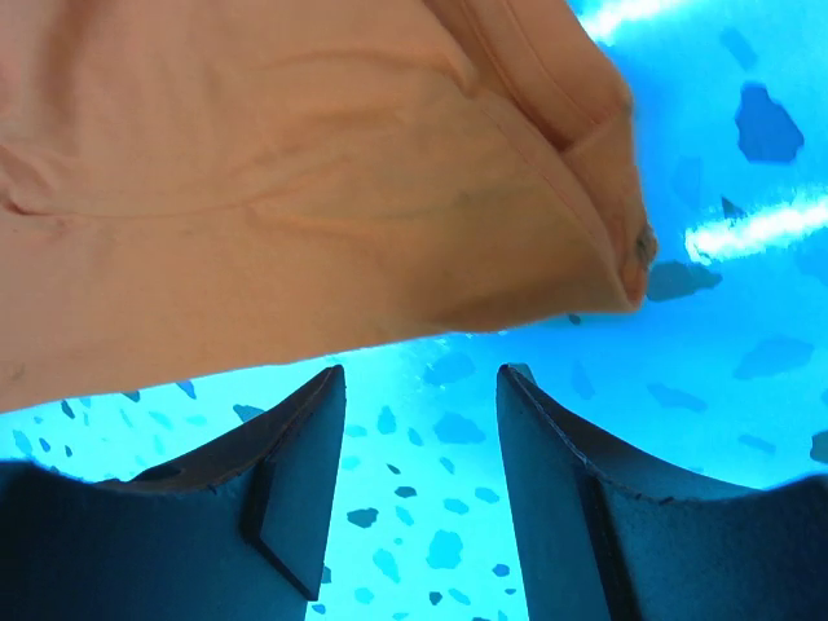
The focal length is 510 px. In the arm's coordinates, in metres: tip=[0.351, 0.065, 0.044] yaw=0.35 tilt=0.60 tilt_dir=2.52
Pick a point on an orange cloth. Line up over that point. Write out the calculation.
Orange cloth: pixel (246, 181)
Going straight down, the gripper lands at: (456, 334)
Gap right in the image ≈ -0.070 m
Gap up in the image ≈ 0.051 m
Image right, in the arm's axes = (cos(yaw), sin(yaw)) = (cos(0.35), sin(0.35)) = (0.939, 0.343)
Image up, in the arm's axes = (-sin(yaw), cos(yaw)) = (-0.343, 0.939)
Move = gap right * image right + gap up * image up = -0.070 * (0.939, 0.343) + 0.051 * (-0.343, 0.939) = (-0.083, 0.024) m
Goal = tip + move = (0.351, 0.065) + (-0.083, 0.024) = (0.268, 0.089) m
Length of the move = sqrt((-0.083)^2 + 0.024^2) = 0.086 m
Lined up to begin with (within 0.02 m)? 0.086 >= 0.02, so no
